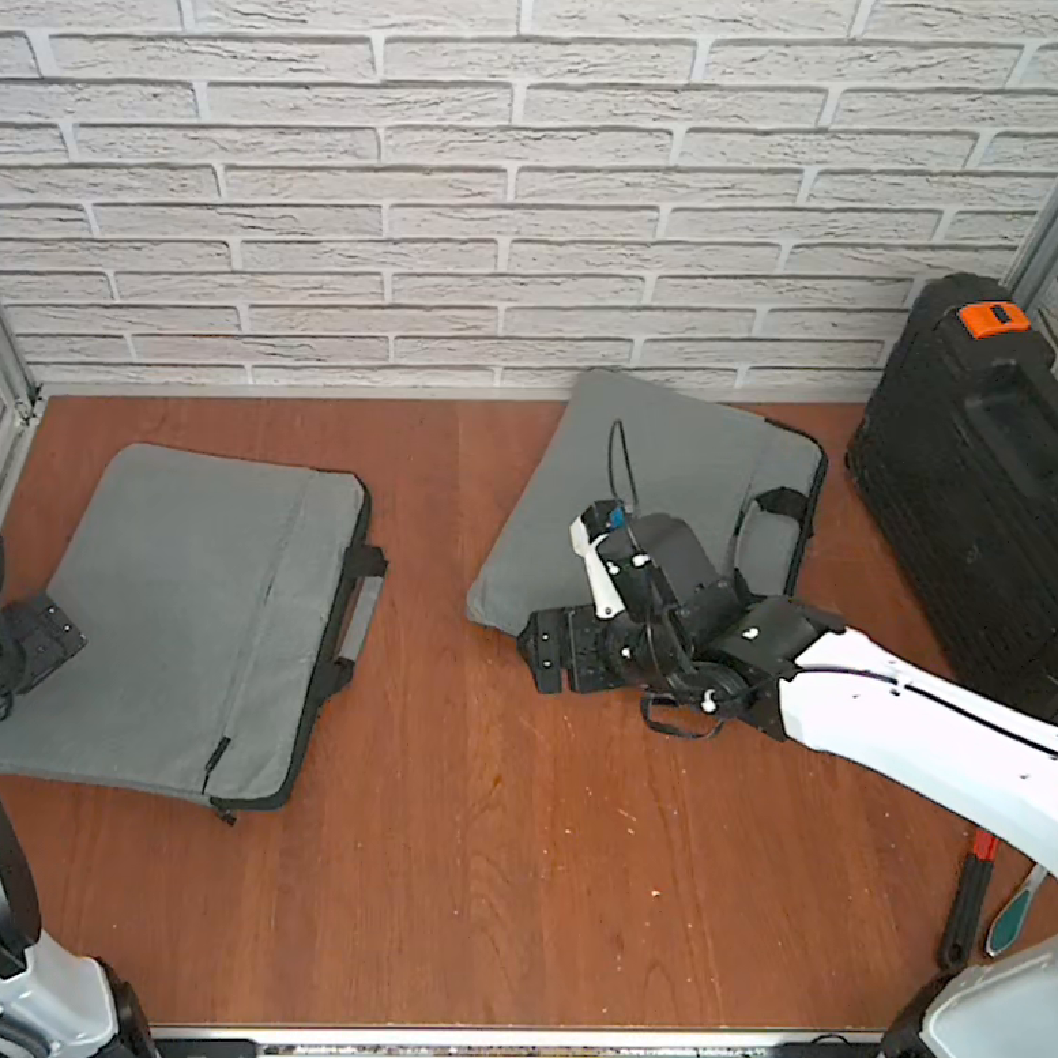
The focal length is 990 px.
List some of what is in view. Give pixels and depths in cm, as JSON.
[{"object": "black tool case orange latches", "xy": [1027, 542], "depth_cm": 85.5}]
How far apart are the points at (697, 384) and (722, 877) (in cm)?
62.8
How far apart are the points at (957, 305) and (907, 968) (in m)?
0.588
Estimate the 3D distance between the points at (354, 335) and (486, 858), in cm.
63.7
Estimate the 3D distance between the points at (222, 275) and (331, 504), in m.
0.300
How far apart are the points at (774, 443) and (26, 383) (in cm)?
91.9
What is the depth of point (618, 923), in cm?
84.1
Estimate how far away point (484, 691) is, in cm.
97.6
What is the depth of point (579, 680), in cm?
76.0
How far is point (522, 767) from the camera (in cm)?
92.9
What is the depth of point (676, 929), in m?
0.841
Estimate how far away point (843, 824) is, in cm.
90.5
